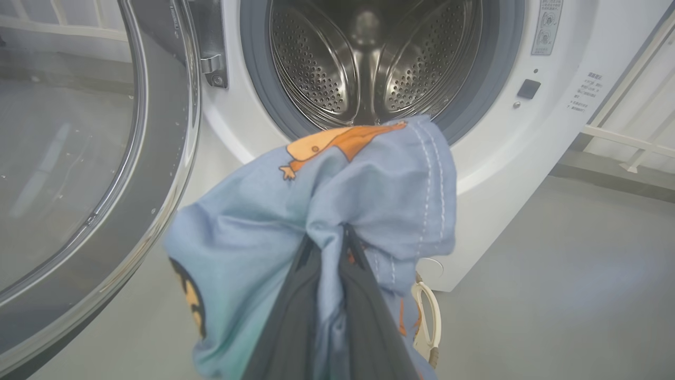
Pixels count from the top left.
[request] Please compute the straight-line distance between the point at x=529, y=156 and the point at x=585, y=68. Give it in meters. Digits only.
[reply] 0.125
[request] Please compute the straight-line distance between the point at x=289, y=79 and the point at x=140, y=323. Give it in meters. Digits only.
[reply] 0.509
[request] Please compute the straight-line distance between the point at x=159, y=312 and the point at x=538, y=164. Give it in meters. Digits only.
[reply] 0.697
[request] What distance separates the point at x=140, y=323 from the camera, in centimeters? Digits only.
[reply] 45.7
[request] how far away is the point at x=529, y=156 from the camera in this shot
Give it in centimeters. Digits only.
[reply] 37.2
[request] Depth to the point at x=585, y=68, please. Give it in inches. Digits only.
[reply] 11.7
